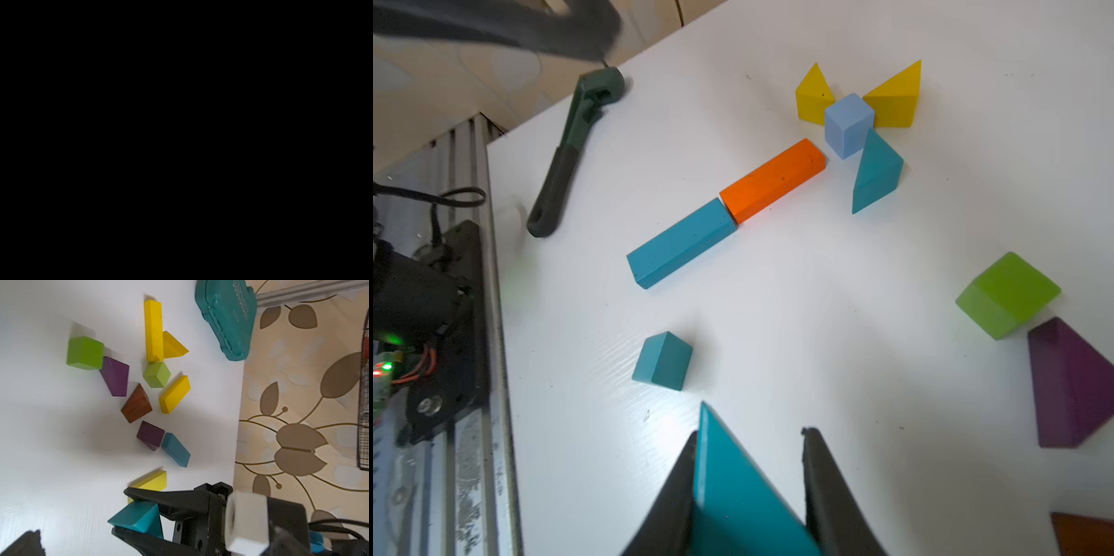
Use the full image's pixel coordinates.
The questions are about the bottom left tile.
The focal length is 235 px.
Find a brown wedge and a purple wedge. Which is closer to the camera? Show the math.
Brown wedge: at (136, 404), depth ≈ 35.2 cm
Purple wedge: at (115, 377), depth ≈ 30.3 cm
Compare the depths: 30.3 < 35.2
Closer: purple wedge
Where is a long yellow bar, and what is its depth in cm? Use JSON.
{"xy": [153, 330], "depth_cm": 37.7}
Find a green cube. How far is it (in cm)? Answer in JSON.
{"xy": [85, 353], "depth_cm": 26.0}
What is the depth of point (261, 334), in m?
0.82
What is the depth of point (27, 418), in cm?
24.4
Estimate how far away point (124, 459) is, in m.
0.36
